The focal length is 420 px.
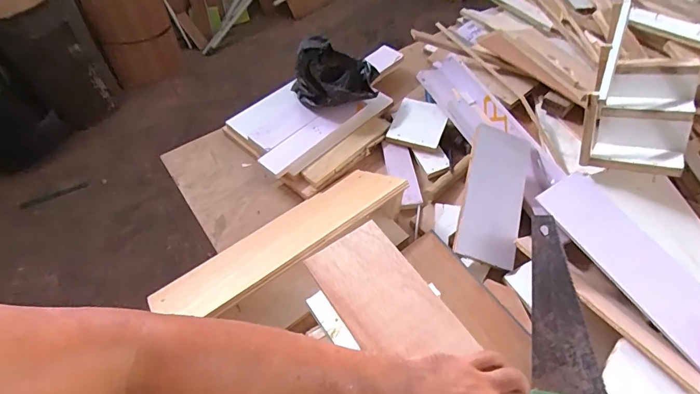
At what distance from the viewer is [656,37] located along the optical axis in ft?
3.507

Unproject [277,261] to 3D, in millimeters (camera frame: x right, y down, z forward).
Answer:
(-122, 108, 702)

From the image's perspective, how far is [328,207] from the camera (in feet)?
2.738

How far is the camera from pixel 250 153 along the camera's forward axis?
99.5 centimetres

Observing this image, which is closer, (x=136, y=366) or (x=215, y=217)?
(x=136, y=366)

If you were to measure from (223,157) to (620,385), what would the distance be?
0.895 metres

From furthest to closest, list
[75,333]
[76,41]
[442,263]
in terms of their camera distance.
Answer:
[76,41], [442,263], [75,333]

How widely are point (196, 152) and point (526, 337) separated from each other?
831 millimetres

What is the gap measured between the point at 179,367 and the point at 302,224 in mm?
518

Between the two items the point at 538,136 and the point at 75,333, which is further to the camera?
the point at 538,136

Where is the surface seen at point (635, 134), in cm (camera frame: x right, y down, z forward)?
(57.1, -12.4, 82.9)

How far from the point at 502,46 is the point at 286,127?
588 mm

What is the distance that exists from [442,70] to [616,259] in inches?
22.63

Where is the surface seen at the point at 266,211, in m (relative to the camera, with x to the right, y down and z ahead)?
(-0.179, 0.031, 0.893)

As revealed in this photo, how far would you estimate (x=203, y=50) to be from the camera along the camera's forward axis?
8.518 ft

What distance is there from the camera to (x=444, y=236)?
2.714ft

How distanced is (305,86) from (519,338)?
0.716m

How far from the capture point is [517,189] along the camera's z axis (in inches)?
33.61

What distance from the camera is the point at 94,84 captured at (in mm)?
2039

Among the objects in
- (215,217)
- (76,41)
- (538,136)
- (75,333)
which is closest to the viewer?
(75,333)

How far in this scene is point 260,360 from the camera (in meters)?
0.333

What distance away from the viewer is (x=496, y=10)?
4.385 ft
